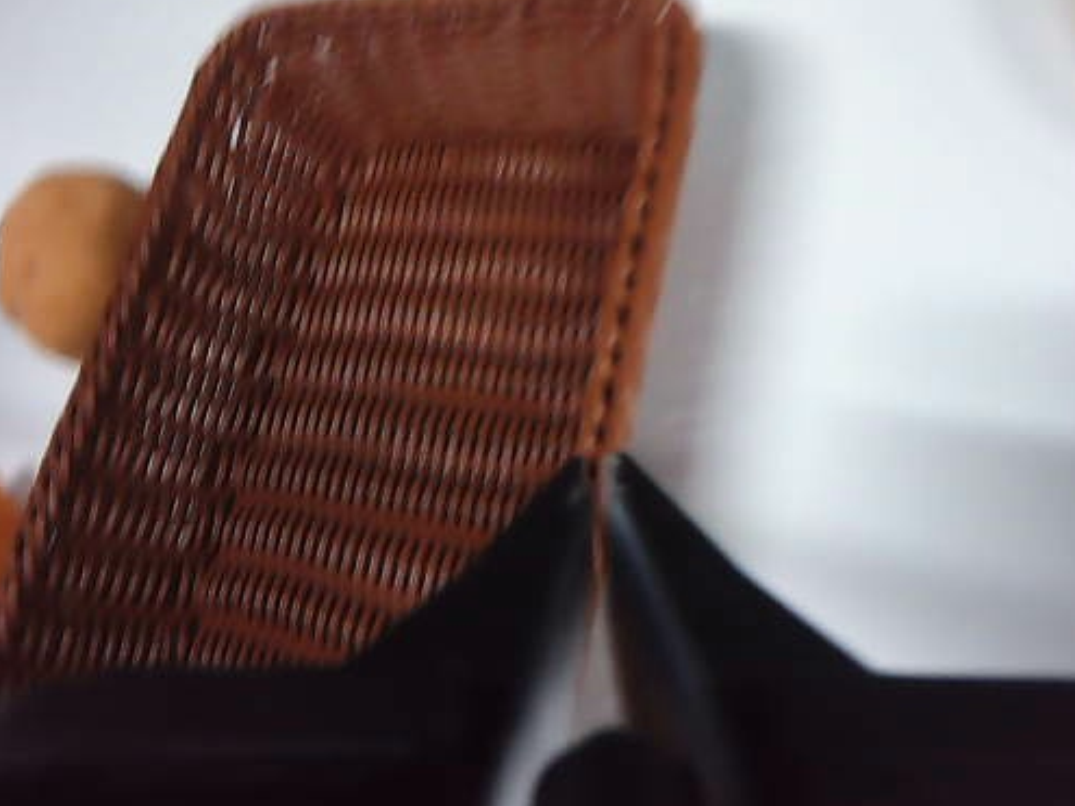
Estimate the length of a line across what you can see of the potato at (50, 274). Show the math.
True size ~ 6.6 cm
Edge pixels: (22, 334), (99, 171)
Size in the image = sqrt((99 - 22)**2 + (334 - 171)**2) = 180 px
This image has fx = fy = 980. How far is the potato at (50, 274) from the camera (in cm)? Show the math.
Distance = focal length * true size / size in the image = 980 * 6.6 / 180 = 35.9 cm
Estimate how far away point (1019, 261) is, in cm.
29.1
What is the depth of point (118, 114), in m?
0.48
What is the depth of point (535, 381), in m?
0.32
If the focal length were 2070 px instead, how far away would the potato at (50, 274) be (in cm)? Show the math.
Distance = focal length * true size / size in the image = 2070 * 6.6 / 180 = 75.9 cm
